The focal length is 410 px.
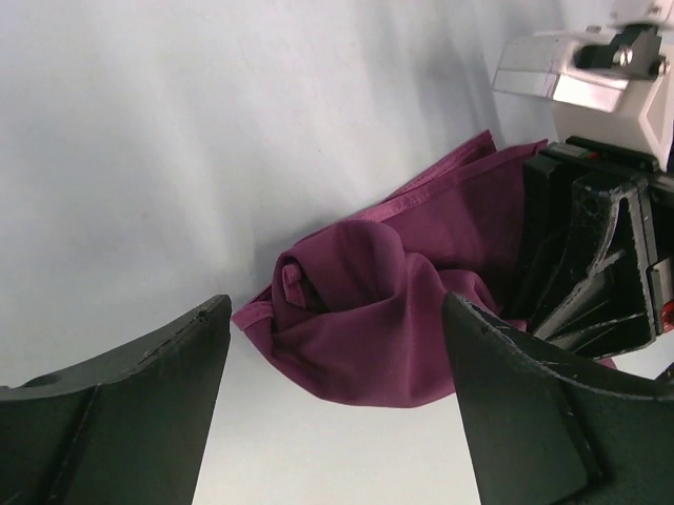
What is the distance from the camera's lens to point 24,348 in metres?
0.15

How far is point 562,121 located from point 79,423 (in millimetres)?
218

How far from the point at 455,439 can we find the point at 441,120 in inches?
7.32

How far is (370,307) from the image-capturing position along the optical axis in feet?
0.56

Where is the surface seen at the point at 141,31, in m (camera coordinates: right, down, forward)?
(-0.079, -0.088, 0.163)

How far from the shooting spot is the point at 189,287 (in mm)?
172

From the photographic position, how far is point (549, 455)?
0.244ft

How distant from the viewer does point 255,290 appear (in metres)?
0.18

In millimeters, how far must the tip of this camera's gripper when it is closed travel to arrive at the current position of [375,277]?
36

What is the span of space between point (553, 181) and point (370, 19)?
123 mm

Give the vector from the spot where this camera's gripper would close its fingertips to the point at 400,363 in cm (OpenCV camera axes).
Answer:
(2.7, 2.8, 2.1)

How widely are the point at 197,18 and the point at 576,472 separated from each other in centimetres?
19.8

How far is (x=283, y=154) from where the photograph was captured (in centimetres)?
19.1

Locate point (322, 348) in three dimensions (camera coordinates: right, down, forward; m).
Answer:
(-0.008, 0.041, 0.173)

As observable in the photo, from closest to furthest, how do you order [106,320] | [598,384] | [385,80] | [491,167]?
[598,384]
[106,320]
[385,80]
[491,167]

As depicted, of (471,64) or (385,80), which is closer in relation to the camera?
(385,80)

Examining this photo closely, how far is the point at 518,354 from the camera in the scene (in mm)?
90

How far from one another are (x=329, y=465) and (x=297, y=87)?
18.4 centimetres

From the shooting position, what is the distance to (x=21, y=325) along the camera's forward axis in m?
0.15

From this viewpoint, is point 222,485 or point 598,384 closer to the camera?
point 598,384

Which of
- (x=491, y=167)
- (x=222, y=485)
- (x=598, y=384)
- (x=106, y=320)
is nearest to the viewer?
(x=598, y=384)

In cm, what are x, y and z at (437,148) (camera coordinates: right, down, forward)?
(5.5, -5.8, 23.3)

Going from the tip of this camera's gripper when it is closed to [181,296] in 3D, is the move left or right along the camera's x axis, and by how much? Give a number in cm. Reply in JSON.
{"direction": "left", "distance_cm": 6.4}

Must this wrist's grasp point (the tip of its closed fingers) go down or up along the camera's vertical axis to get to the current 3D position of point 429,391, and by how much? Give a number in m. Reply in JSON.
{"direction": "down", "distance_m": 0.044}

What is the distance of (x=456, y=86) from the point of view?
0.784 feet

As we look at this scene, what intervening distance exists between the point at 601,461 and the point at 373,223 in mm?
131

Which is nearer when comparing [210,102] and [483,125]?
[210,102]
